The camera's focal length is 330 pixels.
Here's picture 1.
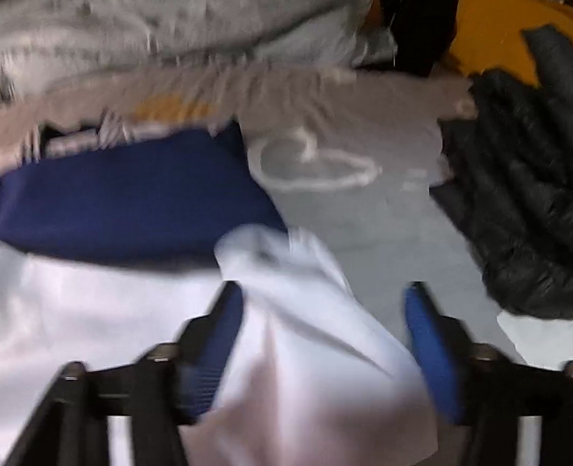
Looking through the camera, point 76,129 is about 40.3 cm away.
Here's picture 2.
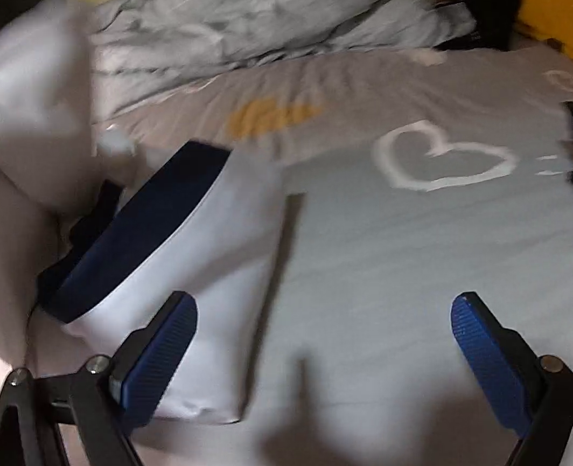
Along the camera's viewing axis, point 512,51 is 44.5 cm out.
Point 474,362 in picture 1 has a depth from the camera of 7.0 cm.
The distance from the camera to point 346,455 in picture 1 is 11.1 cm.
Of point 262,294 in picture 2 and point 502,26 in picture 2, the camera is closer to point 262,294 in picture 2.
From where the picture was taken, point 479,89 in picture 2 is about 35.3 cm away.
